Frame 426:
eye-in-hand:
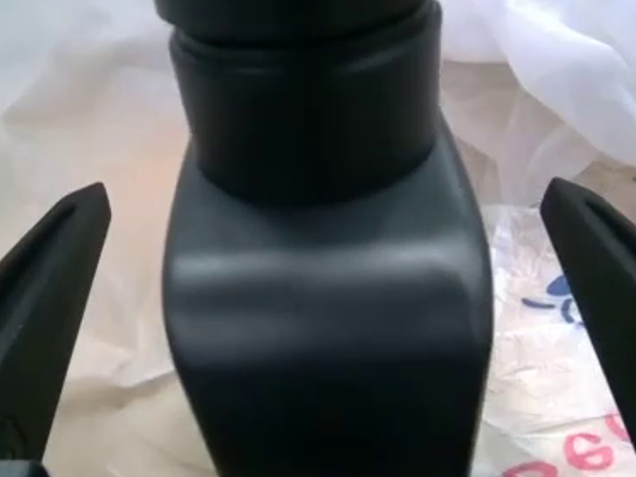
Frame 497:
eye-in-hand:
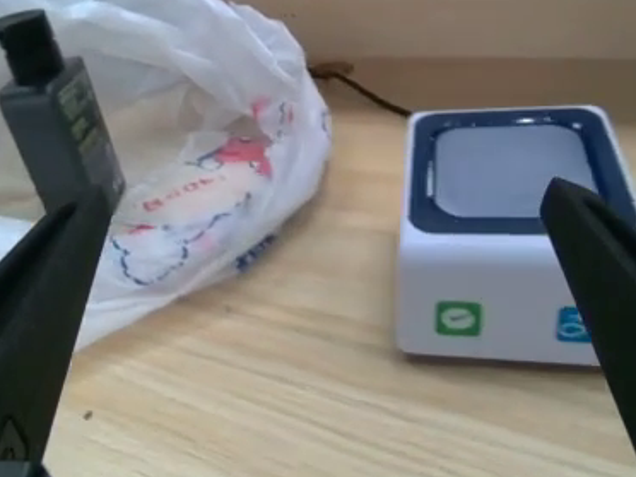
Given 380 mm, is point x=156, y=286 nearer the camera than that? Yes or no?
Yes.
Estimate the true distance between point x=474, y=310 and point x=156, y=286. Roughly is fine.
151 mm.
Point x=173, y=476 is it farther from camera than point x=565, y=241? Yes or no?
Yes.
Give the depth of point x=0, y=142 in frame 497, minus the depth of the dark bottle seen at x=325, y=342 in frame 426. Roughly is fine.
347 mm.
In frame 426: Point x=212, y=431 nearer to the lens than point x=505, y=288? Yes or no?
Yes.
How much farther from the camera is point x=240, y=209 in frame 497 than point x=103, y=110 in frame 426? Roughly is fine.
153 mm.
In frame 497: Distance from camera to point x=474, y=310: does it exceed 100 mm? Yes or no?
Yes.
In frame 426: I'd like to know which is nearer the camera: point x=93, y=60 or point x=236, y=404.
Point x=236, y=404.
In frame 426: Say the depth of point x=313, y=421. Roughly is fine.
63 mm.
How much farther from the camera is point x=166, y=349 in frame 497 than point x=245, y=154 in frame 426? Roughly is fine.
210 mm.
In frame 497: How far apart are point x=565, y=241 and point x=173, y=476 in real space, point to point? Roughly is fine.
173 mm.
